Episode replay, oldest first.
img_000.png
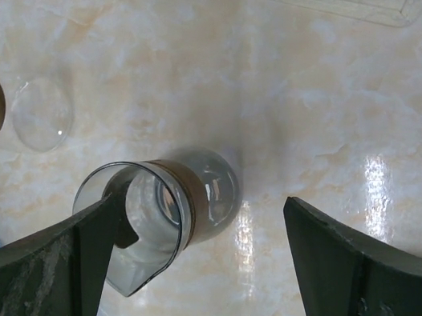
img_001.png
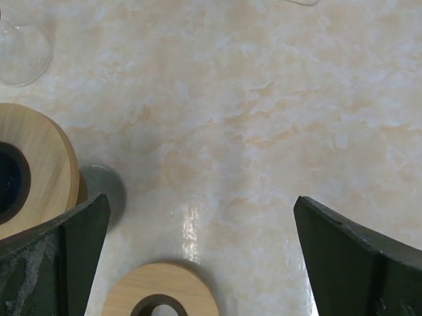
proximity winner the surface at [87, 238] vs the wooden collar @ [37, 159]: the surface at [87, 238]
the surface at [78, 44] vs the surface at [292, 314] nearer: the surface at [292, 314]
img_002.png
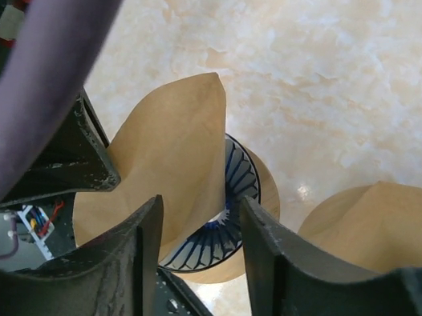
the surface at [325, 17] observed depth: 39.2 cm
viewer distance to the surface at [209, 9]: 44.9 cm
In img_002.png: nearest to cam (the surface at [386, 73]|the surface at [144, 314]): the surface at [144, 314]
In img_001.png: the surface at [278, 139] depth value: 34.5 cm
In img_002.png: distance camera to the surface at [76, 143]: 14.7 cm
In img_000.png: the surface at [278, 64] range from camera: 28.2 cm
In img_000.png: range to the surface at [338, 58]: 26.8 cm
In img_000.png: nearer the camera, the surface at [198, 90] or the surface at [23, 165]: the surface at [198, 90]
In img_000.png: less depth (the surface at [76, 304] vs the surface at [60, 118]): the surface at [76, 304]
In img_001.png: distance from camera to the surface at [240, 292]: 32.2 cm
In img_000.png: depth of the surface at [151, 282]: 32.2 cm
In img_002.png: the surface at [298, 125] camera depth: 38.4 cm
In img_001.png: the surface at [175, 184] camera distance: 34.9 cm
